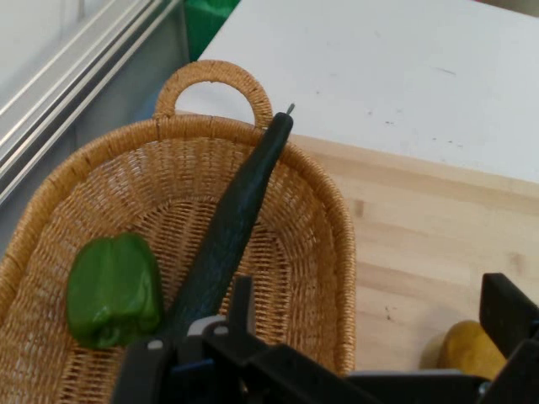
[request] What distance separates the pepper at (113,298) from the camera?
[reply] 0.369 meters.
[request] Please work out how wide the pepper at (113,298) is.
[reply] 0.068 meters.
